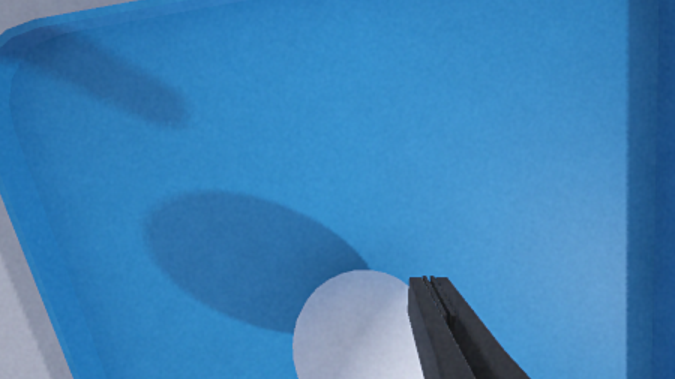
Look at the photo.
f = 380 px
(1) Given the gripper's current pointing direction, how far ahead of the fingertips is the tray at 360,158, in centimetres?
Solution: 6.9 centimetres along the approach axis.
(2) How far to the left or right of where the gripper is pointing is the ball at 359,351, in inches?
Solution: 0.9 inches left, more or less.
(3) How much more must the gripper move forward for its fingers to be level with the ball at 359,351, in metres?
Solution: 0.010 metres.
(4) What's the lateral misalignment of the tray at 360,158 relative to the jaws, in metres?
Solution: Should be 0.019 metres left.
